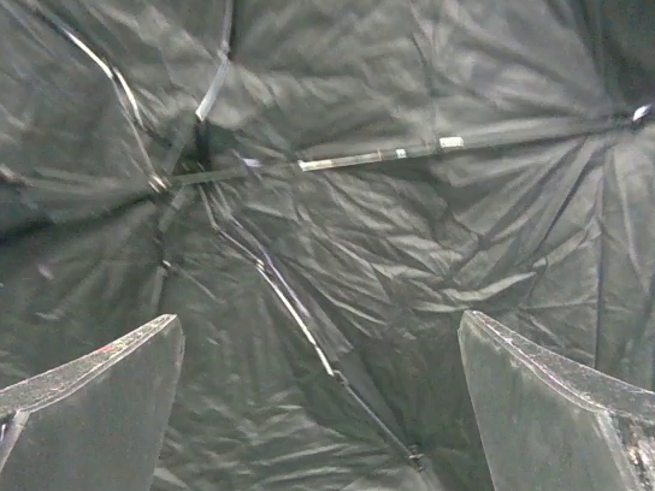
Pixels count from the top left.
What's the difference between how far point <207, 403> is and how far point <508, 359> is from the camera, in centimeters? A rough figure will do. Don't use digits.

thirty-two centimetres

Please tell me the depth of point <533, 469> as seen from the camera. In centimeters, please. A rough figure will do. Don't use digits.

nine centimetres

At what distance from the camera does point <300, 426> appear, in centimeters? A rough figure will do. Don't use digits.

forty-two centimetres

What distance separates point <289, 349> from the camera, in centimeters? A rough figure will do. Don't use digits.

forty-two centimetres

Which of the two, point <408, 383> or point <537, 367>, is further from the camera?

point <408, 383>

how far is it point <289, 349> to point <533, 469>
In centimeters, please. A rough figure will do. Don't use digits.

thirty-four centimetres

